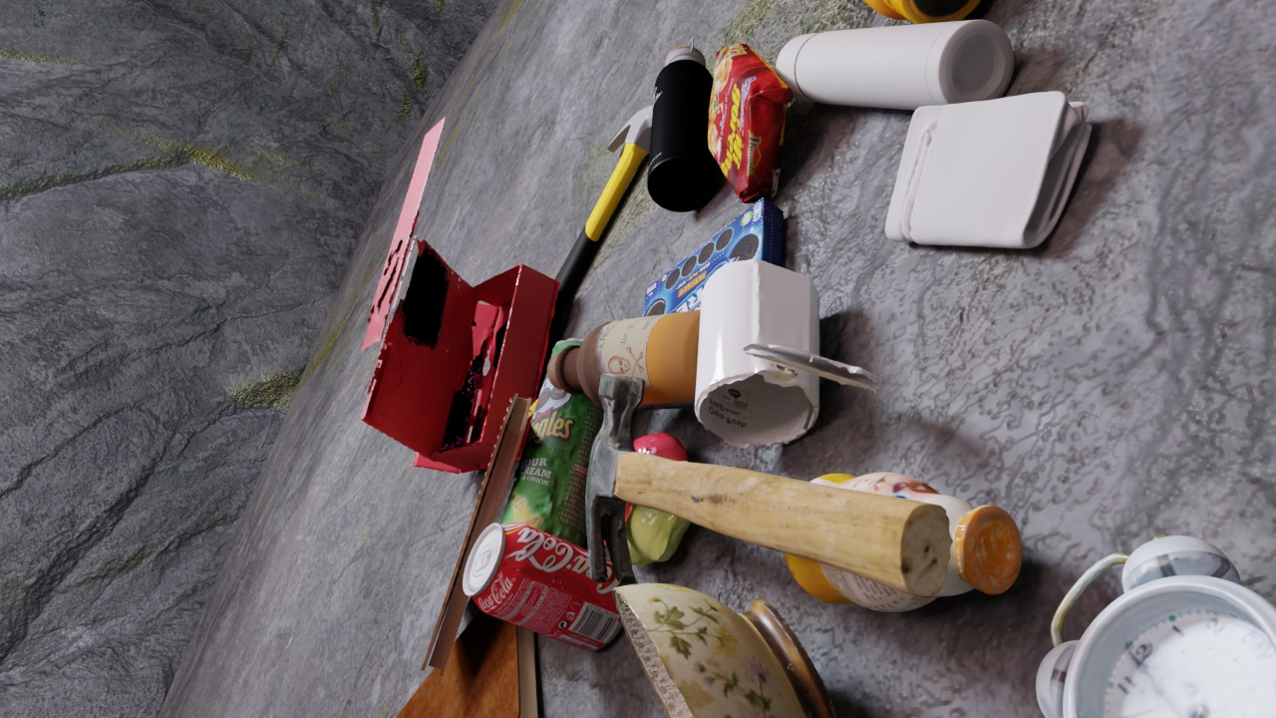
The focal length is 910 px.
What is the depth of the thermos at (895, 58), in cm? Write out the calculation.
Opposite edges: (781, 76), (1013, 58)
True span across the line of sight ~ 16.0 cm
Apparent span = sqrt((1013 - 781)**2 + (76 - 58)**2) = 233 px
Depth = focal length * true span / apparent span = 910 * 16.0 / 233 = 62.5 cm
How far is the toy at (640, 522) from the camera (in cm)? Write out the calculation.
Opposite edges: (653, 433), (657, 563)
True span across the line of sight ~ 9.2 cm
Apparent span = sqrt((657 - 653)**2 + (563 - 433)**2) = 130 px
Depth = focal length * true span / apparent span = 910 * 9.2 / 130 = 64.4 cm
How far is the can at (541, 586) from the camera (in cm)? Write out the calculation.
Opposite edges: (464, 567), (622, 626)
True span across the line of sight ~ 11.6 cm
Apparent span = sqrt((622 - 464)**2 + (626 - 567)**2) = 169 px
Depth = focal length * true span / apparent span = 910 * 11.6 / 169 = 62.5 cm
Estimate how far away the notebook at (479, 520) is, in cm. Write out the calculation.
Opposite edges: (525, 397), (436, 669)
True span across the line of sight ~ 24.8 cm
Apparent span = sqrt((525 - 436)**2 + (669 - 397)**2) = 286 px
Depth = focal length * true span / apparent span = 910 * 24.8 / 286 = 78.9 cm
